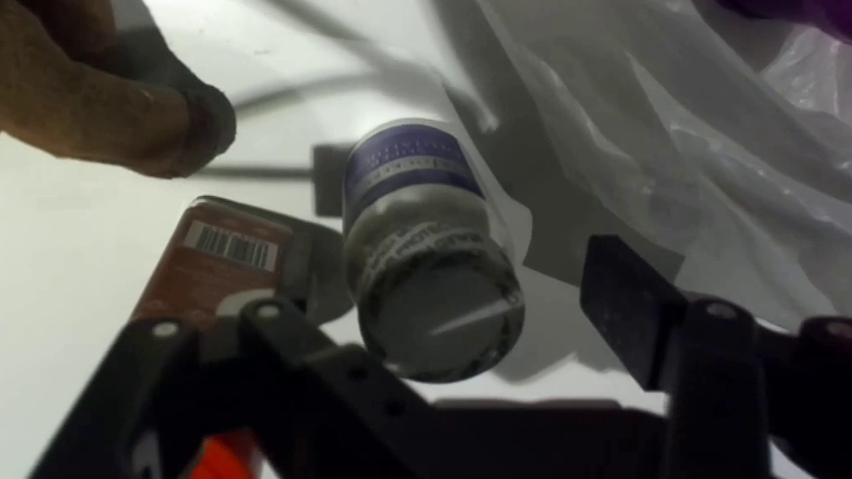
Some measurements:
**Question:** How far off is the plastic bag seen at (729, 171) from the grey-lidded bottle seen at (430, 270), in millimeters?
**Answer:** Roughly 73 millimeters

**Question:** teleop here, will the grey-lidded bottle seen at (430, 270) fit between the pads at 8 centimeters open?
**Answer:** Yes

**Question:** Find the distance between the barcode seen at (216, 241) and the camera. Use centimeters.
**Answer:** Roughly 20.1 centimeters

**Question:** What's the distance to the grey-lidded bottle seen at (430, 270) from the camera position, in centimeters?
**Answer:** Roughly 14.2 centimeters

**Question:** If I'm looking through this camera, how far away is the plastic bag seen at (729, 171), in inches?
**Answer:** Roughly 5.7 inches

